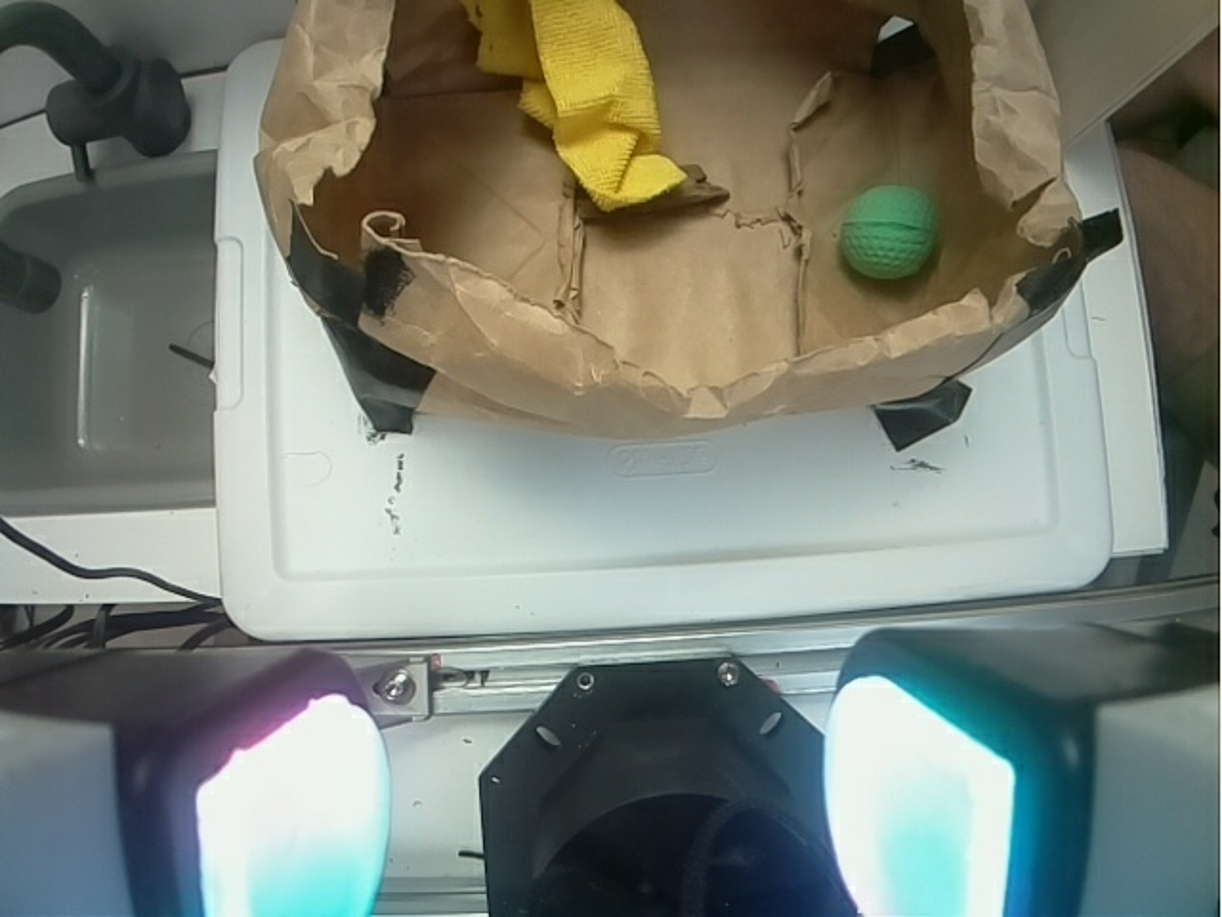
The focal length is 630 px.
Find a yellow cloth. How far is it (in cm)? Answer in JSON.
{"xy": [583, 86], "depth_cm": 24.1}
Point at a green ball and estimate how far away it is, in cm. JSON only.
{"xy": [890, 234], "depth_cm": 25.1}
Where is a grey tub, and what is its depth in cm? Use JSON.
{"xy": [115, 342], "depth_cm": 31.3}
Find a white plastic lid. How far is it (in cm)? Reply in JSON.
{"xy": [667, 516], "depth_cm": 28.3}
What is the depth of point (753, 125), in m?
0.28
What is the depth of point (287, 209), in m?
0.17
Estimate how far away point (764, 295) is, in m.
0.28
